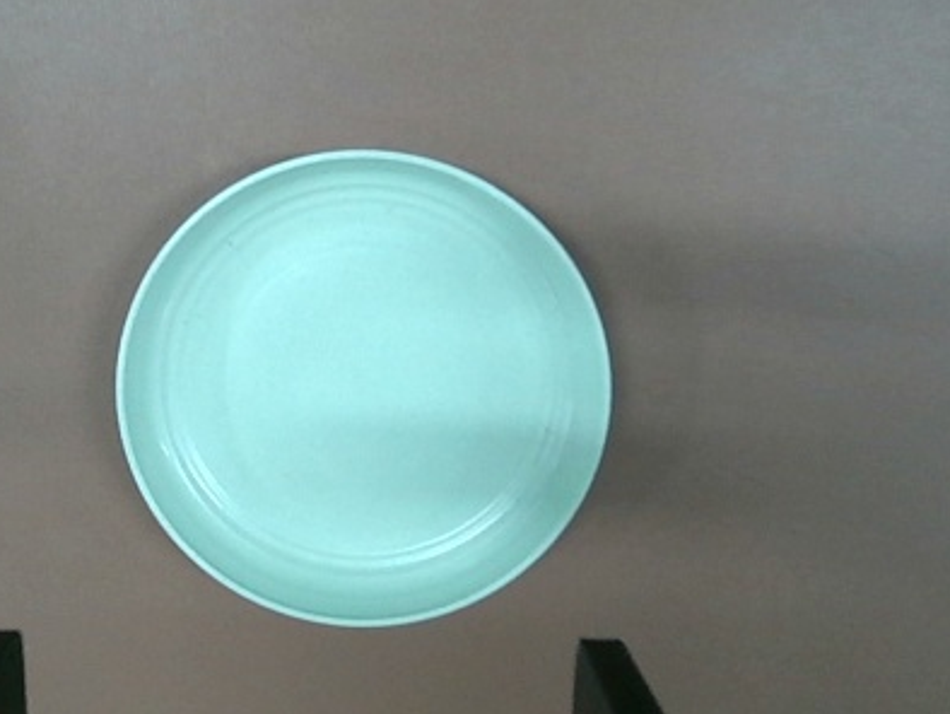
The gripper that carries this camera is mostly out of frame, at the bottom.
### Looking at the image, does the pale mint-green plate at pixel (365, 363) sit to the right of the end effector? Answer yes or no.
Yes.

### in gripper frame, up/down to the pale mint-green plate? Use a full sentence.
From the hand camera's perspective, the pale mint-green plate is offset from the gripper centerline by 1.2in up.

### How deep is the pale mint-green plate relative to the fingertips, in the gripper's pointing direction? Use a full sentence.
The approach depth from the fingertips to the pale mint-green plate is about 9.2in.

